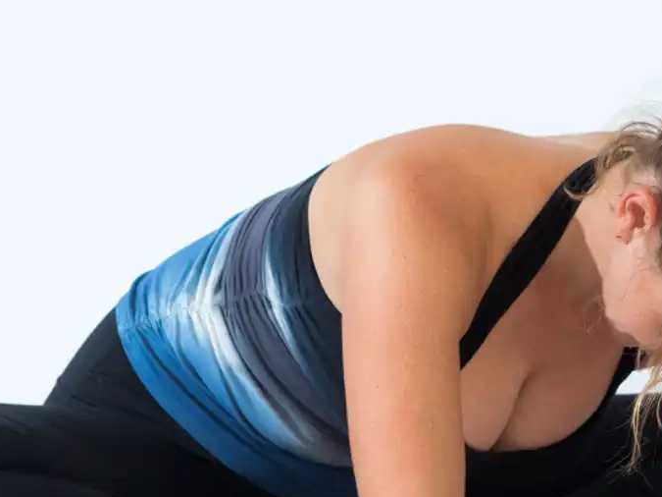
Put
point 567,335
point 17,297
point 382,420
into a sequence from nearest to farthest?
point 382,420
point 567,335
point 17,297

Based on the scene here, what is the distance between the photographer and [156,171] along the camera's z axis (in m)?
3.51

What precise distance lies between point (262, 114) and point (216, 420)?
158 centimetres

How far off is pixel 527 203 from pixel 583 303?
0.18m

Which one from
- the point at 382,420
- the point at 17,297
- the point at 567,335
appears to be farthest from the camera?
the point at 17,297

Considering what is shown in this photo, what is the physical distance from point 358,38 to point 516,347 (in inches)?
72.7

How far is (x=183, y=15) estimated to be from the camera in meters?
3.63

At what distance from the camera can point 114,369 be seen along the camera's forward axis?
2.13 metres

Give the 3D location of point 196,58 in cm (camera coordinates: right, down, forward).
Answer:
(-30, -42, 359)

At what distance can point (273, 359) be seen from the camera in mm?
1937

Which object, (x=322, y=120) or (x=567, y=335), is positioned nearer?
(x=567, y=335)

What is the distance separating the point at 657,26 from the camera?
3.58 meters

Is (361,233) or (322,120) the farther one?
(322,120)

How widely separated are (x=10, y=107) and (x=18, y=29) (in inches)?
7.4

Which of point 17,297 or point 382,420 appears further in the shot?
point 17,297

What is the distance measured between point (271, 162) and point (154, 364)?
1.45m

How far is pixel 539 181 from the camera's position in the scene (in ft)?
5.66

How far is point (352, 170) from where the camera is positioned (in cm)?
175

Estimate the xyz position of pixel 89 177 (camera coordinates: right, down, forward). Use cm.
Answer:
(-52, -15, 352)

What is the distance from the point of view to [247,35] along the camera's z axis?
3614mm

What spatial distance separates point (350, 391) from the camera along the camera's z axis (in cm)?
157

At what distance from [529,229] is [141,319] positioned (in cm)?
64

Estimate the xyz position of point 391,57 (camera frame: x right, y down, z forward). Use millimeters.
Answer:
(138, -429, 3562)
